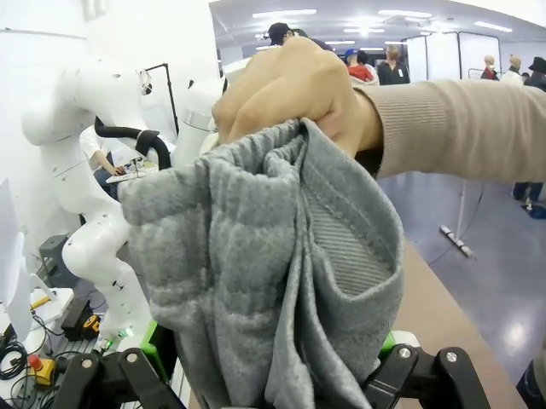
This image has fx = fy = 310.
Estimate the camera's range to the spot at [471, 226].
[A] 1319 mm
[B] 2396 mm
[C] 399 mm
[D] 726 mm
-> B
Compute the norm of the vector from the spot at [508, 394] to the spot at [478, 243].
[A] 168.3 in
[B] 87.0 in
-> B
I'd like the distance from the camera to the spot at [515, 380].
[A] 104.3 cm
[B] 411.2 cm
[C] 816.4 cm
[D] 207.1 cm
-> A
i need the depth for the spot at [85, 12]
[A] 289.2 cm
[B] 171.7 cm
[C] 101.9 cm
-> A
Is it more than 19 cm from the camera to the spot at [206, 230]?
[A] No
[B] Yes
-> A
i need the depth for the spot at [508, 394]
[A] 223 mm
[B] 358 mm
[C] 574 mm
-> B
